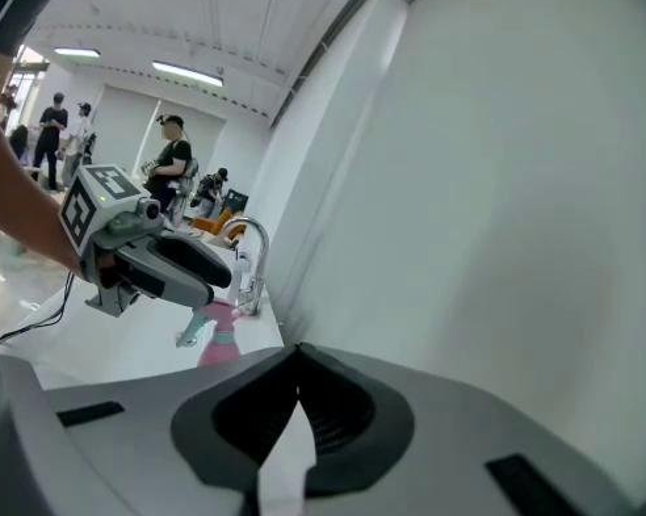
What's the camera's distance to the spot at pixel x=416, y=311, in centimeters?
about 37.0 centimeters
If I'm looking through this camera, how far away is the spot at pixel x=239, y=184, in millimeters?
about 3612 millimeters
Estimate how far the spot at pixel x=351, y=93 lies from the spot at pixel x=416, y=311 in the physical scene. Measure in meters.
about 0.808 meters
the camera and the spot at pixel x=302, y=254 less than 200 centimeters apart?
yes
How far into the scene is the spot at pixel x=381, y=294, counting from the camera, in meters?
about 0.463 meters
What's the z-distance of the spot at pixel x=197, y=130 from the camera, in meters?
about 3.066 meters
